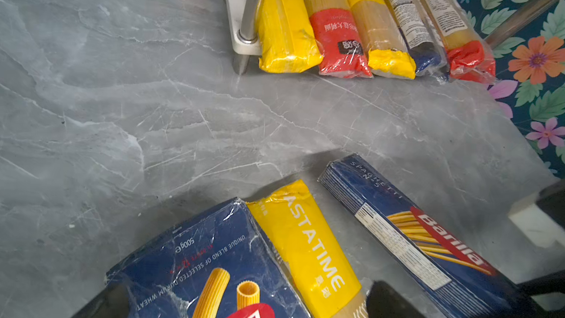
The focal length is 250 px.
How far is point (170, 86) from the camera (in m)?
0.377
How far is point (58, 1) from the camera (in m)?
0.395
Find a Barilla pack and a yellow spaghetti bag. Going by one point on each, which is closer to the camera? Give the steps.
Barilla pack: at (465, 287), depth ≈ 22.8 cm
Yellow spaghetti bag: at (288, 214), depth ≈ 30.3 cm
Depths: 22.8 < 30.3
Answer: Barilla pack
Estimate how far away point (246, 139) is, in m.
0.368
